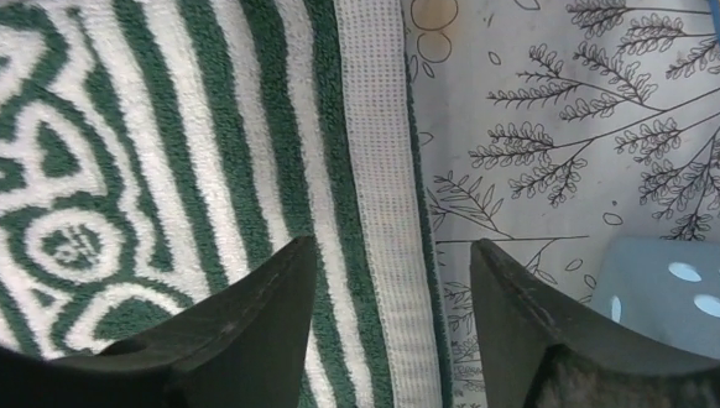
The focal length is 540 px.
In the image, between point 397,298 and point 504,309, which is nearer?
point 504,309

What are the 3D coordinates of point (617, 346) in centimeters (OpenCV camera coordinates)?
(3.5, 1.9, 7.0)

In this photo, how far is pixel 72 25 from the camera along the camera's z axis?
5.60 inches

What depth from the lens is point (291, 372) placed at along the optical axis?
11.4cm

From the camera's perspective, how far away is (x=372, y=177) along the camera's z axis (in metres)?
0.159

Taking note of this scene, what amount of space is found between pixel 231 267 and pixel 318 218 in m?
0.037

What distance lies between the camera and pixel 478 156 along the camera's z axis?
0.163 m

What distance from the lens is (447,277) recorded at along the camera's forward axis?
185 mm

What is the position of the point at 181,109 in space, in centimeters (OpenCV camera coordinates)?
(-5.1, -2.7, 15.7)

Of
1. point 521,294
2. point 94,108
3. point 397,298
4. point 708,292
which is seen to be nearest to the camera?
point 521,294

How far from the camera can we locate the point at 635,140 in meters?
0.154

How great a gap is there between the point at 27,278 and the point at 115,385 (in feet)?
0.583

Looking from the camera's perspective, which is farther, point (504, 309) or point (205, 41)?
point (205, 41)

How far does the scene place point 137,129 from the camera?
0.162 meters

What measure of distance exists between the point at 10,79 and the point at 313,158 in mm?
88

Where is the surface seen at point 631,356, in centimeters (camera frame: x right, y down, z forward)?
(3.4, 1.9, 6.5)

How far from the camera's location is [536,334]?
78 mm

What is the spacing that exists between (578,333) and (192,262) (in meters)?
0.138

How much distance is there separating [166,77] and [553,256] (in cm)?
13.2

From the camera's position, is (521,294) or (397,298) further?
(397,298)

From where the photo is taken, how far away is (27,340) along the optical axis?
208 millimetres

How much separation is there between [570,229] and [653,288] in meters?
0.035

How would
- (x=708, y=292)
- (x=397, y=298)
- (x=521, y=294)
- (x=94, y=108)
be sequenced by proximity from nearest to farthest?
1. (x=521, y=294)
2. (x=708, y=292)
3. (x=94, y=108)
4. (x=397, y=298)
